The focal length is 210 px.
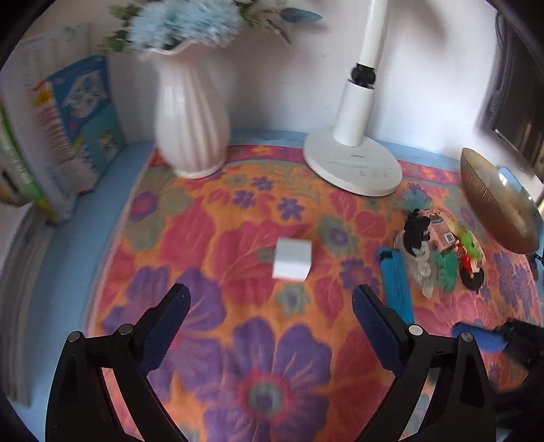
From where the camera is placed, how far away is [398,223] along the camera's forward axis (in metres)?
0.220

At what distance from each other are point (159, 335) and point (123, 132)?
42.4 cm

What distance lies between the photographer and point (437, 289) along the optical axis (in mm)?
166

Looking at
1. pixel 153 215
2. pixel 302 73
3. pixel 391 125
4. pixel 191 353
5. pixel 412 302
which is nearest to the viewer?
pixel 191 353

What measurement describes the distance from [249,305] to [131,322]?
103 millimetres

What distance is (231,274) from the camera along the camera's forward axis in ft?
0.560

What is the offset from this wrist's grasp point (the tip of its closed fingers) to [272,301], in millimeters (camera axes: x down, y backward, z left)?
(25, -29, -3)

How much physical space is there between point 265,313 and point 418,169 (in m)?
0.354

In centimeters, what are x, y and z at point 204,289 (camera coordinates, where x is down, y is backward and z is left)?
(5.1, -16.0, 5.3)

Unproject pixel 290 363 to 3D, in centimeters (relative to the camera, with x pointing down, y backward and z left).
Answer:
(10.1, -13.0, -1.5)

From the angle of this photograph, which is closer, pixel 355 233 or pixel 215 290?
pixel 215 290

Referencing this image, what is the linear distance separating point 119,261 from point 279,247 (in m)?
0.157

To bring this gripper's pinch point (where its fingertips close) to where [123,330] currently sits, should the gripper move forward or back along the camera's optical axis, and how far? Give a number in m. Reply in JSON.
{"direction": "back", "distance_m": 0.071}

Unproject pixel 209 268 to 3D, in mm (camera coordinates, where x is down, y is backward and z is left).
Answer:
(35, -172, 51)

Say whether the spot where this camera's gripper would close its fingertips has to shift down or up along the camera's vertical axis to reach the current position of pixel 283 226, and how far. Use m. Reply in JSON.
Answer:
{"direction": "up", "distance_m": 0.036}

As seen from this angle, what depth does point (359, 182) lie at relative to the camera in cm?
24.0

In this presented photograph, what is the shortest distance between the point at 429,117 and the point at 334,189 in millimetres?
349

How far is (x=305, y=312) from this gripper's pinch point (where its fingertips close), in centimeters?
5.1

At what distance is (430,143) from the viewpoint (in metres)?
0.371

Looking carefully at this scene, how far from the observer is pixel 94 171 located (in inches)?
9.67

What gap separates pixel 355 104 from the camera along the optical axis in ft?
0.778

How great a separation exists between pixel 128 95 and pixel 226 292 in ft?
1.249

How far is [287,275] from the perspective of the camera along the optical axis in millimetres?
167

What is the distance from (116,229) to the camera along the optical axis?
0.188 meters

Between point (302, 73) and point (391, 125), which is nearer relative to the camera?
point (302, 73)

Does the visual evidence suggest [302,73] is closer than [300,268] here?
No

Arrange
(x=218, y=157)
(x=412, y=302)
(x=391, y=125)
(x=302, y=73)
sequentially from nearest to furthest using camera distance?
(x=412, y=302)
(x=218, y=157)
(x=302, y=73)
(x=391, y=125)
